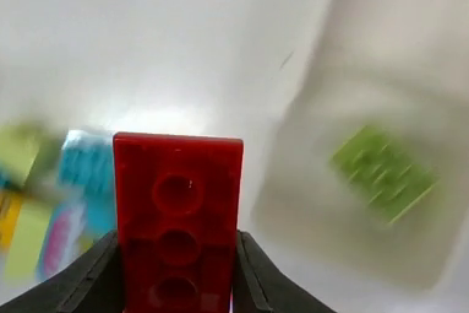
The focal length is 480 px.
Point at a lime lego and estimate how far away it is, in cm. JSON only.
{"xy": [382, 172], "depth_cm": 24.4}
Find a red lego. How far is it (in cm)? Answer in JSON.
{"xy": [176, 211], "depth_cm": 12.4}
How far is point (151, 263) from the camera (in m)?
0.133
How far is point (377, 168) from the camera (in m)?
0.245
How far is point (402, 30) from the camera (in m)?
0.261
